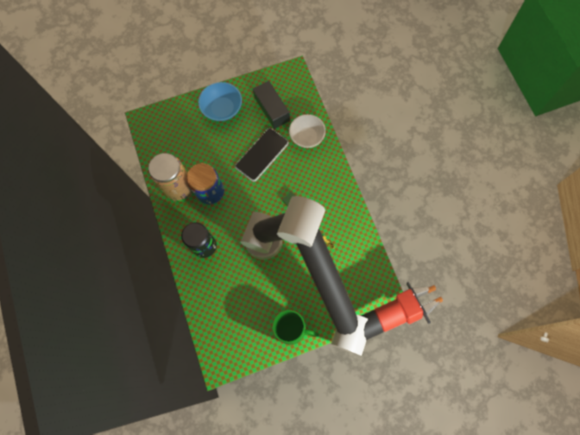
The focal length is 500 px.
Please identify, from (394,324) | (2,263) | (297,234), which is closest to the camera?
(2,263)

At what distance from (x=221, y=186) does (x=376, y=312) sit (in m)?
0.532

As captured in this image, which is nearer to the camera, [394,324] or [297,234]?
[297,234]

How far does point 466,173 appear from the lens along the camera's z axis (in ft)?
7.458

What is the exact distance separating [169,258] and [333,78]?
4.743 feet

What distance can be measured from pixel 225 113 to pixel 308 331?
0.679 meters

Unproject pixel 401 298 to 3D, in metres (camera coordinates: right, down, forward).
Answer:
(0.262, 0.190, 1.164)

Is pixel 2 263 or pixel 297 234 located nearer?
pixel 2 263

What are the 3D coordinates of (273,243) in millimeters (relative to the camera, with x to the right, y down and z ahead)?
(-44, 69, 1322)

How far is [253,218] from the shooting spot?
4.101 ft

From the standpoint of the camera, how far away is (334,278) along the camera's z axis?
3.520 feet

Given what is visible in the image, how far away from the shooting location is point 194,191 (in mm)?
1307

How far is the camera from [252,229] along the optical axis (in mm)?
1237

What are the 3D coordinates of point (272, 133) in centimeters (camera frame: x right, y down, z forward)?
(-5.0, -24.1, 144.4)

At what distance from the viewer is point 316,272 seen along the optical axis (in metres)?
1.057

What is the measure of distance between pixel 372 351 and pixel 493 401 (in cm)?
52.3

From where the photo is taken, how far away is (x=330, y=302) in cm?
109.6

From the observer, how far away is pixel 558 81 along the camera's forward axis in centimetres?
208.3

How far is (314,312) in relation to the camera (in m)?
1.299

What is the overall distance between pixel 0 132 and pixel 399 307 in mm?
894

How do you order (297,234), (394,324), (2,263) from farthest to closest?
1. (394,324)
2. (297,234)
3. (2,263)

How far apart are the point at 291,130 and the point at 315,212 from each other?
0.482 m
